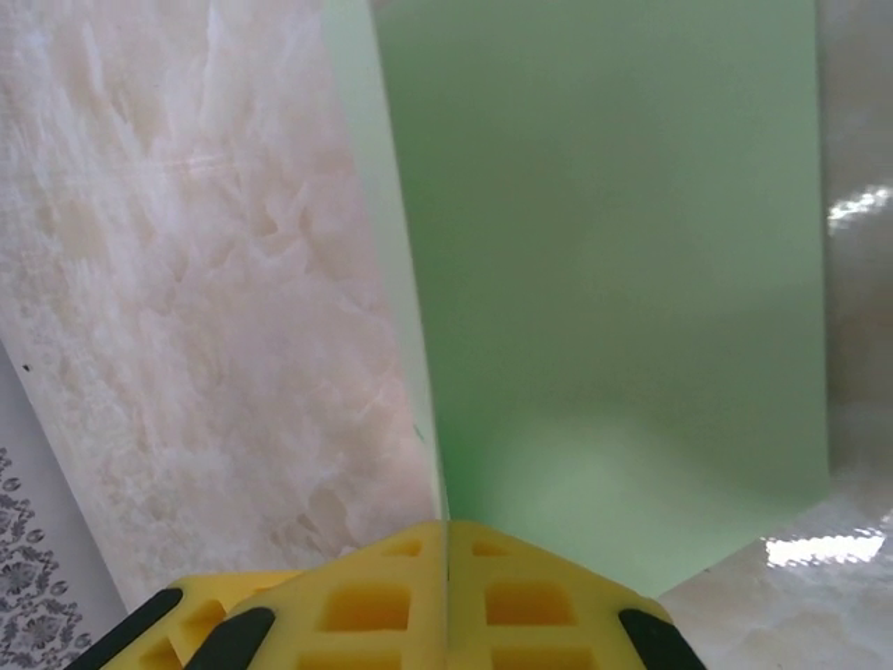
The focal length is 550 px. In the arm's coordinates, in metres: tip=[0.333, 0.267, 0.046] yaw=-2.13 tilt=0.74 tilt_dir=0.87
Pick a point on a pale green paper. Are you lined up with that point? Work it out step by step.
Pale green paper: at (609, 157)
Spot straight below the gripper: (554, 467)
Offset right in the picture ≈ 0.007 m
Offset up in the picture ≈ 0.062 m
Picture right, in the arm's axes = (cos(yaw), sin(yaw)) = (cos(-2.13), sin(-2.13)) = (-0.531, -0.848)
Picture up, in the arm's axes = (-sin(yaw), cos(yaw)) = (0.848, -0.531)
Move = offset right · picture right + offset up · picture up = 0.007 · (-0.531, -0.848) + 0.062 · (0.848, -0.531) = (0.049, -0.039) m
New position = tip + move = (0.333, 0.267) + (0.049, -0.039) = (0.382, 0.228) m
Length of the move = √(0.049² + (-0.039)²) = 0.063 m
Lined up (within 0.02 m)? 0.063 ≥ 0.02, so no
